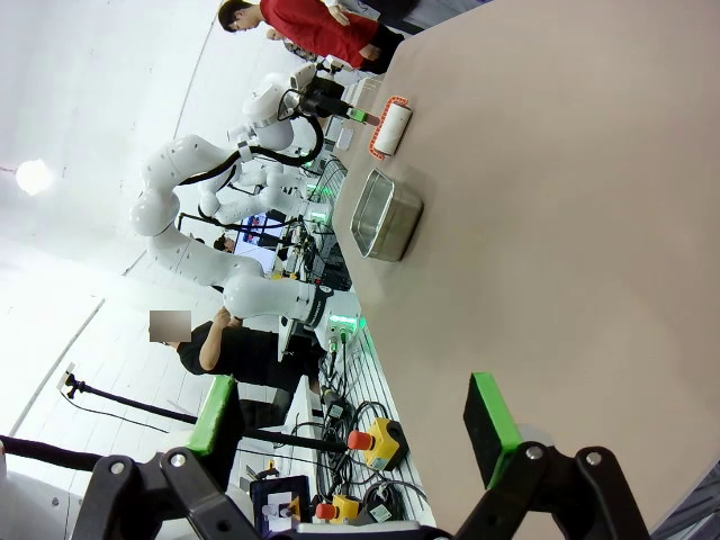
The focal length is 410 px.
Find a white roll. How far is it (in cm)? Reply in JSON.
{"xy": [394, 126], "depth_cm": 78.6}
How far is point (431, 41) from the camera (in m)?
0.795
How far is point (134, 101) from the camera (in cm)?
390.0
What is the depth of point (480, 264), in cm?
42.1
